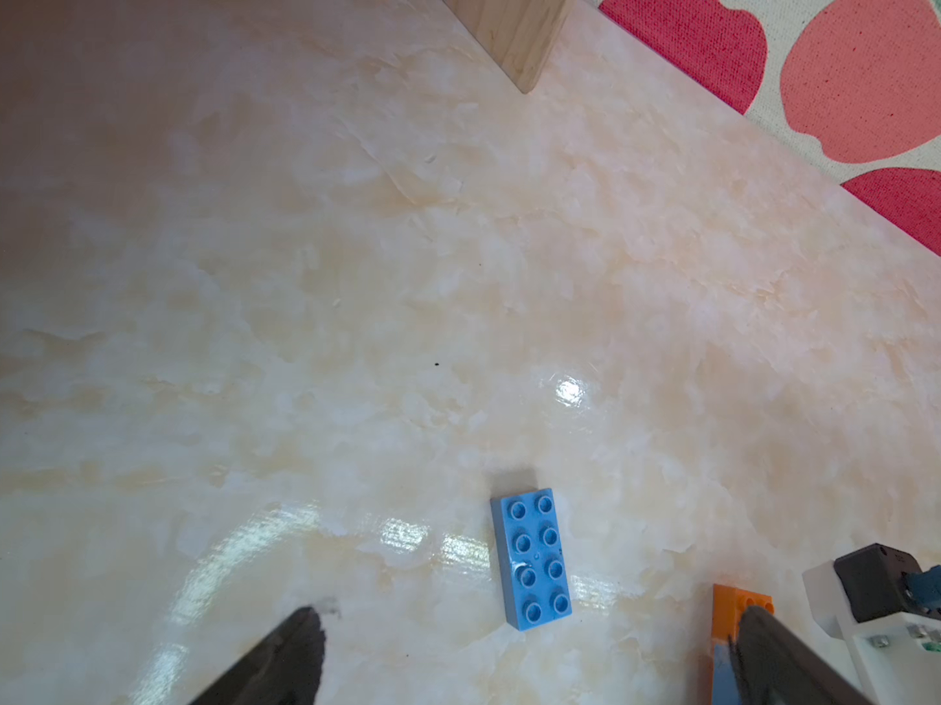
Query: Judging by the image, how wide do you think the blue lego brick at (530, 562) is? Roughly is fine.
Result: about 35 mm
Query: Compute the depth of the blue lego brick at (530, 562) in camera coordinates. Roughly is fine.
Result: about 233 mm
